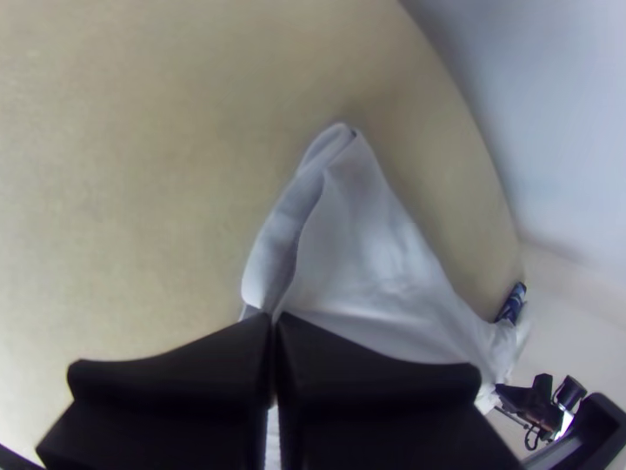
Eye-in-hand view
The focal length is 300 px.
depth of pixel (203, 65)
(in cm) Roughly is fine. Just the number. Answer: 10
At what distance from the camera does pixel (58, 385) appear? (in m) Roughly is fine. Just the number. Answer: 0.09
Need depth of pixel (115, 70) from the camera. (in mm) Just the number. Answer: 82
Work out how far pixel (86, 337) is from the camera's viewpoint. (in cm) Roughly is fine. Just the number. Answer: 10
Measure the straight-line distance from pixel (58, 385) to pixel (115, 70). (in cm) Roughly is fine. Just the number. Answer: 14
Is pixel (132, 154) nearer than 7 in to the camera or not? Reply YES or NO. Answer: YES.
